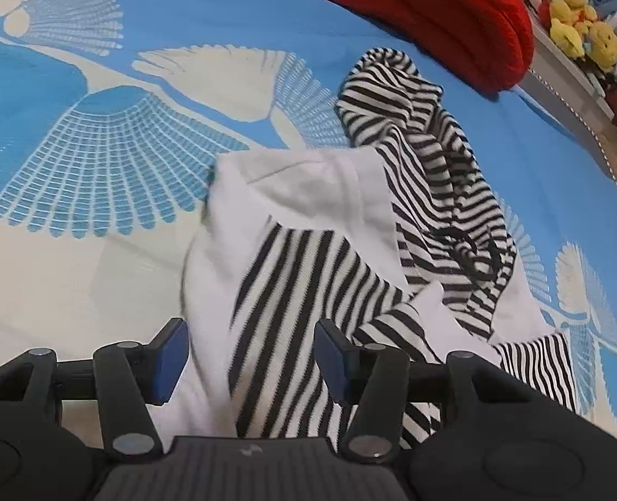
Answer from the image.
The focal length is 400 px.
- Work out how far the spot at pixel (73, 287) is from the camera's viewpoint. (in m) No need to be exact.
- 0.21 meters
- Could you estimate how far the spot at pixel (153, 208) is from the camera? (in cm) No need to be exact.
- 26 centimeters
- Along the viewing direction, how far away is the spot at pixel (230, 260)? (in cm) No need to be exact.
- 26 centimeters
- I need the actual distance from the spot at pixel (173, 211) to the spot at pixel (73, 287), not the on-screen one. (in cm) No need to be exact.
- 9 centimeters
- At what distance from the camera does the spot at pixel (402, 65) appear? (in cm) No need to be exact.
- 48 centimeters
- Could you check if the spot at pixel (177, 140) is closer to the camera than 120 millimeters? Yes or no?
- No
